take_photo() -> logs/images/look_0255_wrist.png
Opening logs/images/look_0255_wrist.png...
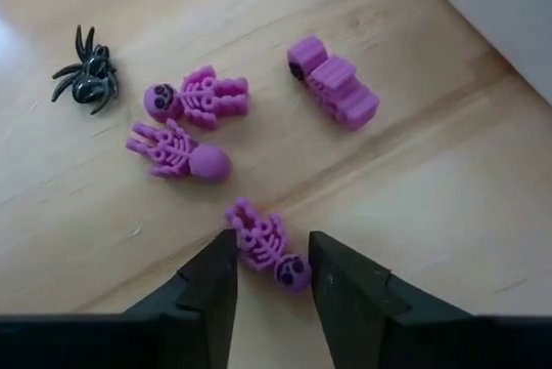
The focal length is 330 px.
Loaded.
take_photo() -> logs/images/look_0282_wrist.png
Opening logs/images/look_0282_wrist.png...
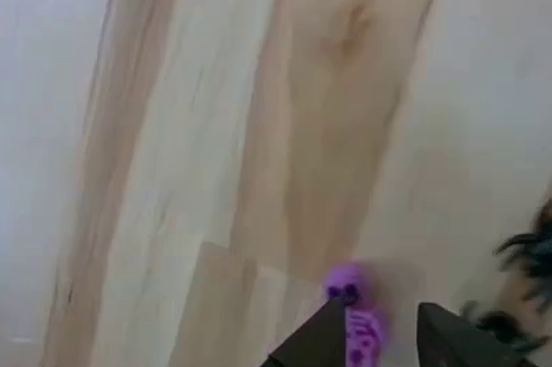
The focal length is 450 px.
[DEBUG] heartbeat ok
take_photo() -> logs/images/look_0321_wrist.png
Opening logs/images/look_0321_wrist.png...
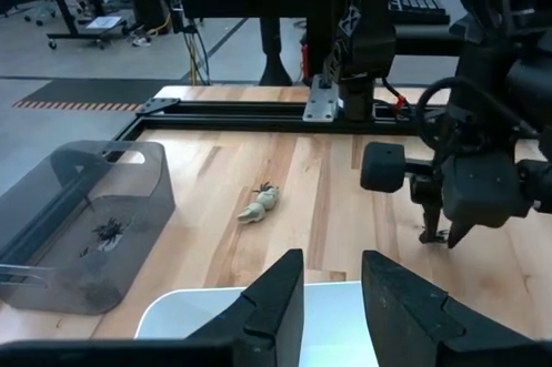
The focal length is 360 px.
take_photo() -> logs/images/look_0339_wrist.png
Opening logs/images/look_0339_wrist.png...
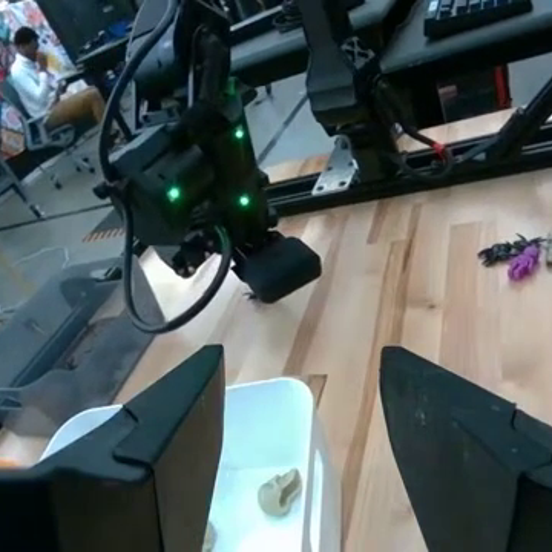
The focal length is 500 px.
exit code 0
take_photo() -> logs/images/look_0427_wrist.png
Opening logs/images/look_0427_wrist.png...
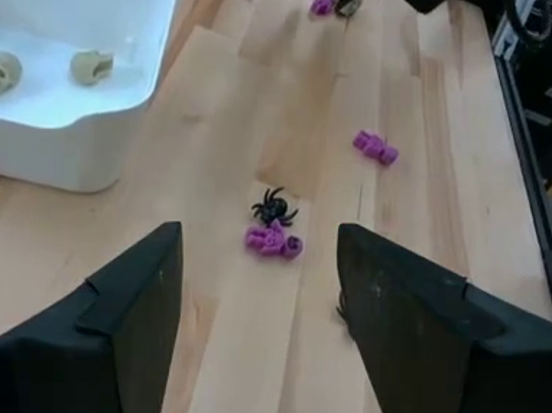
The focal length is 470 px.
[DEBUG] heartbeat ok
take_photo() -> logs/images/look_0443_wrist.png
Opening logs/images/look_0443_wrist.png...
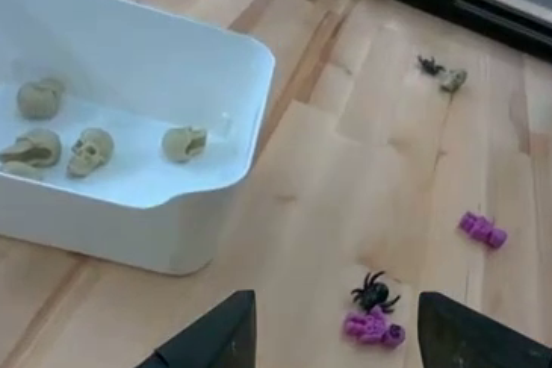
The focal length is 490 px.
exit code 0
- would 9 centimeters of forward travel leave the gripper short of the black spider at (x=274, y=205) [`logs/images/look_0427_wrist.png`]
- Yes
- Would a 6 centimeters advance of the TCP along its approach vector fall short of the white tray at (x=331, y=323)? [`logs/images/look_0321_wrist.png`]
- Yes
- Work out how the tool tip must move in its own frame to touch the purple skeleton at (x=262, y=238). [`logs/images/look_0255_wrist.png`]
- Left: 0.4 centimeters, up: 0.4 centimeters, back: 0.3 centimeters
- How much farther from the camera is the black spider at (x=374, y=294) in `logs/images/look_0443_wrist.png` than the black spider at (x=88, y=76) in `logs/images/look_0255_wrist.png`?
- 17.7 centimeters
